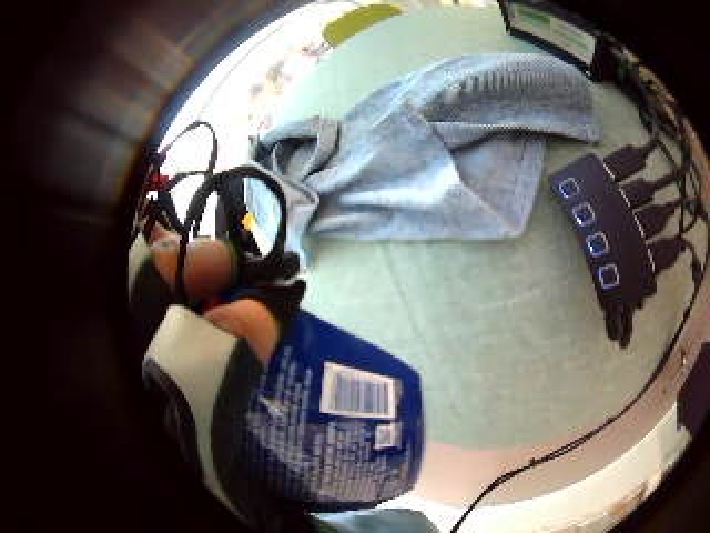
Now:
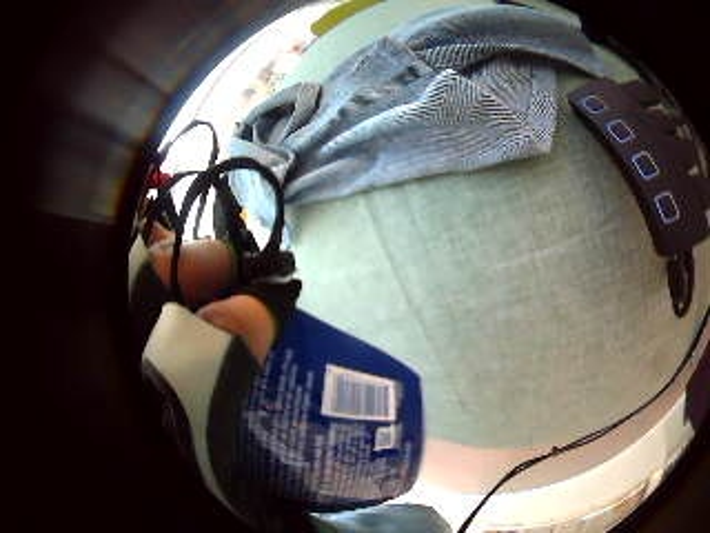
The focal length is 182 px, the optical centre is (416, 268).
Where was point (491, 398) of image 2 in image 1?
[476, 403]
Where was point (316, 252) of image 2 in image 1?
[333, 279]
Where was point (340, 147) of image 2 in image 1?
[362, 203]
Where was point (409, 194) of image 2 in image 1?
[418, 250]
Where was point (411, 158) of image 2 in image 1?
[422, 225]
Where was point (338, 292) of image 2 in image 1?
[353, 315]
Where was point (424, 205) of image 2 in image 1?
[430, 260]
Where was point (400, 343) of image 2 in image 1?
[405, 358]
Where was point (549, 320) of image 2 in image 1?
[517, 346]
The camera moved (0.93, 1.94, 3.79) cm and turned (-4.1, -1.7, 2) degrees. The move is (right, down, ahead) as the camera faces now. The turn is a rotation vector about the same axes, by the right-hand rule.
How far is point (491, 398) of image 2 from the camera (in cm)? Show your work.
In image 1: (476, 403)
Lens distortion: too large to triangulate
Depth ≈ 10.8 cm
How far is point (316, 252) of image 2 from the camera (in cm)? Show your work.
In image 1: (333, 279)
Lens distortion: too large to triangulate
Depth ≈ 16.4 cm
